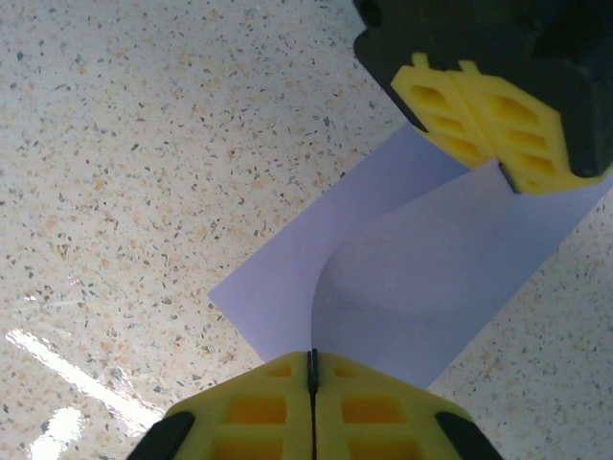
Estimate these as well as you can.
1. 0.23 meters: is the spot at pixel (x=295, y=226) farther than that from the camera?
No.
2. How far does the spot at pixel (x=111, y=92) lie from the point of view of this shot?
~0.187 meters.
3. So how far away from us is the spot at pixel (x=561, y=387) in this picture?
~0.189 meters.
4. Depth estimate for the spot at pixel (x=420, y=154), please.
~0.197 meters.
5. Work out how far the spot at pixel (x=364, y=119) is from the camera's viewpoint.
~0.198 meters.
